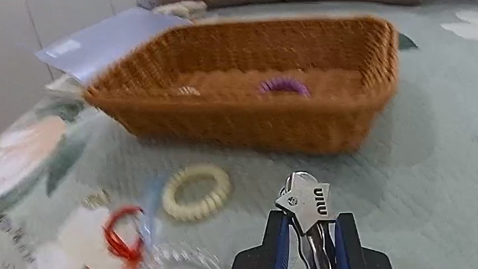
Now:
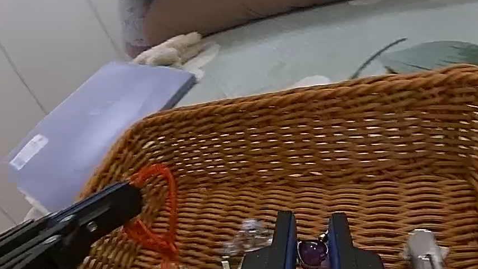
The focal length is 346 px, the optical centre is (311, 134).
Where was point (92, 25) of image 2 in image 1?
out of view
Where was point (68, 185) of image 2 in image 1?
[97, 70]
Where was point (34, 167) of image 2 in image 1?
[66, 56]
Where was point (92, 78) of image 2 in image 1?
[119, 14]
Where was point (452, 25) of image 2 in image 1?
hidden
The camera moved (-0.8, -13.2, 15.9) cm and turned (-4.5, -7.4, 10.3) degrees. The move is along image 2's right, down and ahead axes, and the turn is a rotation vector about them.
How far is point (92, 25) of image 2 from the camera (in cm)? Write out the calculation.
In image 1: out of view, so can't triangulate
Estimated depth: about 108.9 cm
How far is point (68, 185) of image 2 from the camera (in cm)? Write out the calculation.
In image 1: (97, 70)
Lens distortion: too large to triangulate
Estimated depth: about 30.7 cm
